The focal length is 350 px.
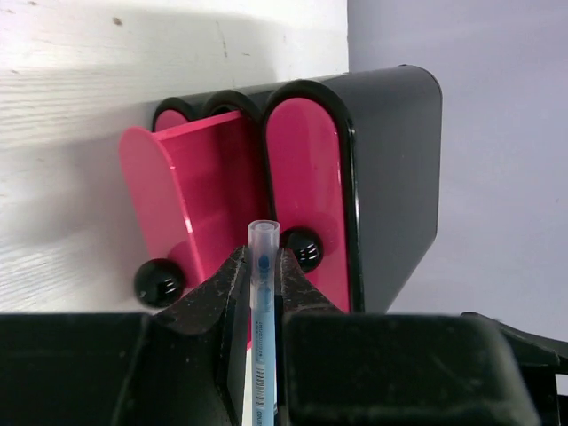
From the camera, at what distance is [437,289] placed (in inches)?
25.87

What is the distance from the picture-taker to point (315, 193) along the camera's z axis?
20.9 cm

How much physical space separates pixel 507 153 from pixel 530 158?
30 mm

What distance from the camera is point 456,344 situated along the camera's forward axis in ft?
0.106

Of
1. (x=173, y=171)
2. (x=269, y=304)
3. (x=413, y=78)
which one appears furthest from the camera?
(x=413, y=78)

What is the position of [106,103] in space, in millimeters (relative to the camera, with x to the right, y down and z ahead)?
(-128, -85, 259)

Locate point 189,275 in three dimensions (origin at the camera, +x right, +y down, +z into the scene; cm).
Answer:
(-5.2, 3.5, 20.6)

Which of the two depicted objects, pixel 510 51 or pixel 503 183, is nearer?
pixel 510 51

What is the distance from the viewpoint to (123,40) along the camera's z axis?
0.866ft

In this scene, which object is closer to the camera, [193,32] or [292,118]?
[292,118]

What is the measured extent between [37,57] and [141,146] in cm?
11.2

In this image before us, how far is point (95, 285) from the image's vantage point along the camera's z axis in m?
0.270

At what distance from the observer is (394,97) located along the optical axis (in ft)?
0.781

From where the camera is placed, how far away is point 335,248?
21.4 cm

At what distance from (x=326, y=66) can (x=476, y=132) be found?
256mm

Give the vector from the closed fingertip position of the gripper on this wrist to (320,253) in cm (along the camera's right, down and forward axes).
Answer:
(3.2, 0.6, 6.5)

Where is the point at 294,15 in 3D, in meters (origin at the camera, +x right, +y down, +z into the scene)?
(0.021, -0.248, 0.427)

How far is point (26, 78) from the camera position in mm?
218

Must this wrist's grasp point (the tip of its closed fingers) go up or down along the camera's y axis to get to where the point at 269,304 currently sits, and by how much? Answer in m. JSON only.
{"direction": "down", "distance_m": 0.019}

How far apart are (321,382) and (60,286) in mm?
274

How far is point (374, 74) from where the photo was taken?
0.804 ft

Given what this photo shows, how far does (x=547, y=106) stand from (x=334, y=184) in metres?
0.460

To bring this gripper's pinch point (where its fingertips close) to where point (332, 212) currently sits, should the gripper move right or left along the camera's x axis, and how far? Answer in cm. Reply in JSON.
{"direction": "right", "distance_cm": 3.8}

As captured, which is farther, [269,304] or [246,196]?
[246,196]

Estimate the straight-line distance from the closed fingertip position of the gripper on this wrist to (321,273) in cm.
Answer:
8.7

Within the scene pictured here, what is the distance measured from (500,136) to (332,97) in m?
0.457

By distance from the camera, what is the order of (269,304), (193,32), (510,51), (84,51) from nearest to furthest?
(269,304) → (84,51) → (193,32) → (510,51)
